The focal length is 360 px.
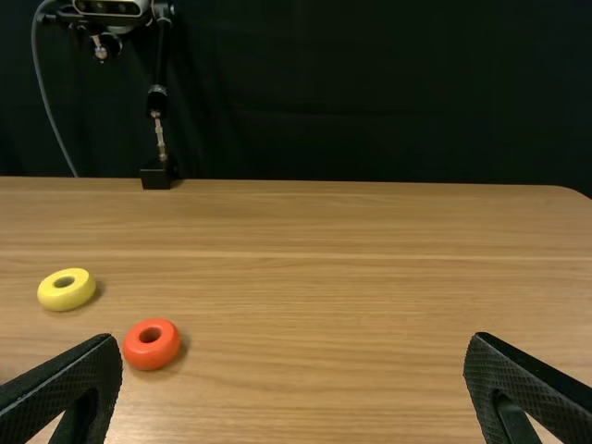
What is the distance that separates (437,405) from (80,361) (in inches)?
10.05

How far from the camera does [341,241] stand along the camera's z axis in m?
0.452

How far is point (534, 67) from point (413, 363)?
60.8cm

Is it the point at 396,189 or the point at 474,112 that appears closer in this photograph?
the point at 396,189

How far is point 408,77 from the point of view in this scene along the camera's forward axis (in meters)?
0.640

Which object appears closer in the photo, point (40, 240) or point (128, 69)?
point (40, 240)

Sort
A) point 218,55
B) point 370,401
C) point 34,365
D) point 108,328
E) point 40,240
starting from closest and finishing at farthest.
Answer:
1. point 370,401
2. point 34,365
3. point 108,328
4. point 40,240
5. point 218,55

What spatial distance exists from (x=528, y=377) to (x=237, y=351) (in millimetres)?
258

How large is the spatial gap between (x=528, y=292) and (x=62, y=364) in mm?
417

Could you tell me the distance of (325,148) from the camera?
0.712 metres

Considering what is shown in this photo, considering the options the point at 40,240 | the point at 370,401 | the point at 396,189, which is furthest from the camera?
the point at 396,189

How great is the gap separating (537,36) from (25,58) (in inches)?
35.48

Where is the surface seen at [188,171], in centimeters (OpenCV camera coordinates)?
(-21.3, -10.9, 75.2)

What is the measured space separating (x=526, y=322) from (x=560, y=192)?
14.87 inches

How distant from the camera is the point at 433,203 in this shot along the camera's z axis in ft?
1.810

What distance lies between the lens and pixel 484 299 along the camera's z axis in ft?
1.172

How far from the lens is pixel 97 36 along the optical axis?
47.5 centimetres

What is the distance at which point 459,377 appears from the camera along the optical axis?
0.907ft

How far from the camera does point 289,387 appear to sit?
26.9 centimetres

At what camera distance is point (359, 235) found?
46.7 cm

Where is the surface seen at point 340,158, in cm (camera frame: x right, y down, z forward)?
(10.2, -13.0, 72.0)

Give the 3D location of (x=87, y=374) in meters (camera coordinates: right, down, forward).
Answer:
(-0.046, 0.034, 0.081)
